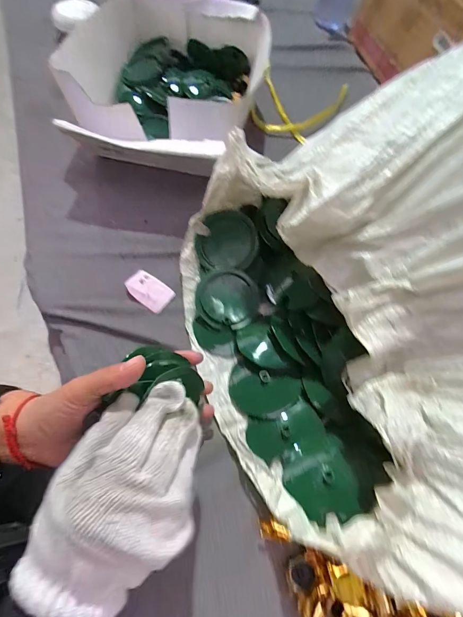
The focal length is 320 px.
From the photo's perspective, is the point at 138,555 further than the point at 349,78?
No

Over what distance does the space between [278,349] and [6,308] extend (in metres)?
1.063

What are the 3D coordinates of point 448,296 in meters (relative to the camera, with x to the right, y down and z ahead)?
(0.173, -0.009, 0.259)

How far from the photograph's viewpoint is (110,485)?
0.583 ft

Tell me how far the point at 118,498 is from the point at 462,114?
384mm

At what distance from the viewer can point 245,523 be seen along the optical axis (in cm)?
28.8

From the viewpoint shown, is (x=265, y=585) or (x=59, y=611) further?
(x=265, y=585)

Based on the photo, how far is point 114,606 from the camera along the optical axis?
19.4 cm

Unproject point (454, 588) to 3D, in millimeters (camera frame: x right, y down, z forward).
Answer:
(143, 180, 202)

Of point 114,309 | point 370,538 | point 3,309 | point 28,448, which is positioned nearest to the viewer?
point 370,538

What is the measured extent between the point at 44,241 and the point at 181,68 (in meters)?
0.383

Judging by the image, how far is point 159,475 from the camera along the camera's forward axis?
193mm

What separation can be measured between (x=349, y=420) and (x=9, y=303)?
1.138m

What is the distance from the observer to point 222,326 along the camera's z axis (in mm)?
370

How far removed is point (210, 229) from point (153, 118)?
26.3 centimetres

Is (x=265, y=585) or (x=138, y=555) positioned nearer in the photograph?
(x=138, y=555)

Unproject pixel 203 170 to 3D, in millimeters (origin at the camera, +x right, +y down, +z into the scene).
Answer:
(-43, -210, 493)

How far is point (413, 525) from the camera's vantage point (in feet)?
0.752

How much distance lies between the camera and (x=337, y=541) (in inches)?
8.16

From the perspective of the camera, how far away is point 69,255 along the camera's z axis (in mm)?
398

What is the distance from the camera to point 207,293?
0.378 metres

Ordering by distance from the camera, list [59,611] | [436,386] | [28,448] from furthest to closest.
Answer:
1. [436,386]
2. [28,448]
3. [59,611]

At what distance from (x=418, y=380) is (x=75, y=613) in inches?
11.32
